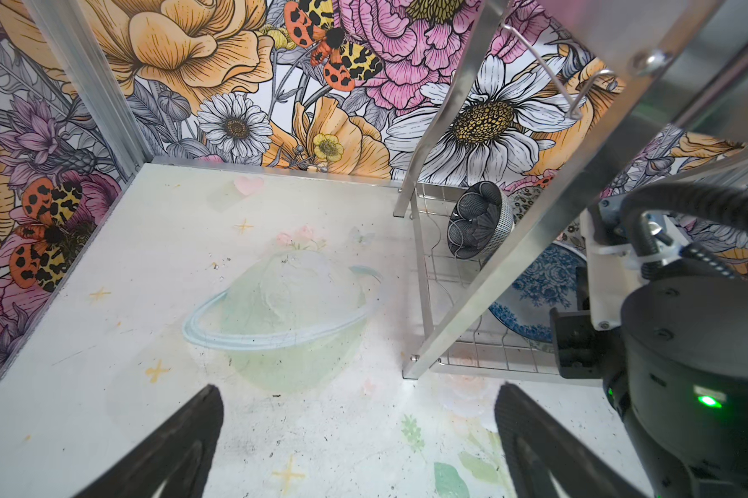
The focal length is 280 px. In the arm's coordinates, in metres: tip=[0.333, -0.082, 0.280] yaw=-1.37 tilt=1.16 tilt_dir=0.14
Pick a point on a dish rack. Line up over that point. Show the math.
Dish rack: at (688, 51)
Spot straight below the gripper: (324, 467)
Error right in the image ≈ 0.097 m
Error up in the image ≈ 0.081 m
Image right, in the arm's axes = (cos(yaw), sin(yaw)) = (cos(-1.37), sin(-1.37)) = (0.199, -0.980)
Image up, in the arm's axes = (-sin(yaw), cos(yaw)) = (0.980, 0.199)
Move = error right * image right + error up * image up = 0.097 * (0.199, -0.980) + 0.081 * (0.980, 0.199) = (0.099, -0.079) m
Target = tip + move = (0.333, -0.082) + (0.099, -0.079) = (0.432, -0.161) m
Length of the move = sqrt(0.099^2 + (-0.079)^2) = 0.127 m
Already lined up (within 0.02 m)? 0.127 >= 0.02, so no
